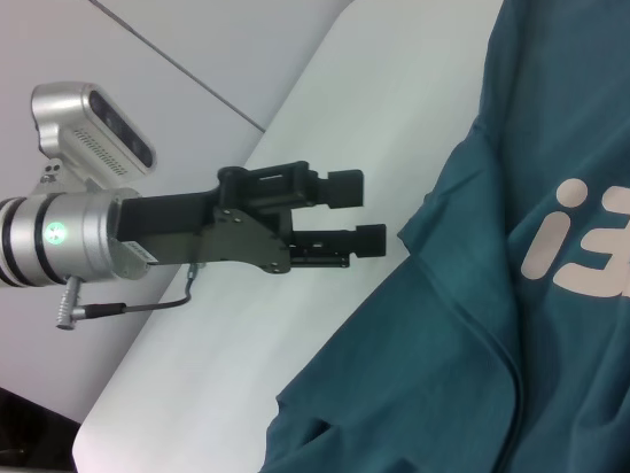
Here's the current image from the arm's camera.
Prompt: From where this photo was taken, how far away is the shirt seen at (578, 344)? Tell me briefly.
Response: 29.3 cm or so.

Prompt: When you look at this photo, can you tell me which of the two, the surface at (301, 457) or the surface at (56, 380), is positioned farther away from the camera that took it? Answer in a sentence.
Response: The surface at (56, 380) is further.

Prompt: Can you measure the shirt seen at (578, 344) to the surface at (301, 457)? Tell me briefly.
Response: Just about 15.6 cm.

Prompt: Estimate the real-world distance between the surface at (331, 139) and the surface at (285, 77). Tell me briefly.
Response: 23.1 cm

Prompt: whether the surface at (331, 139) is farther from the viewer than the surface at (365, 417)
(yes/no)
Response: yes

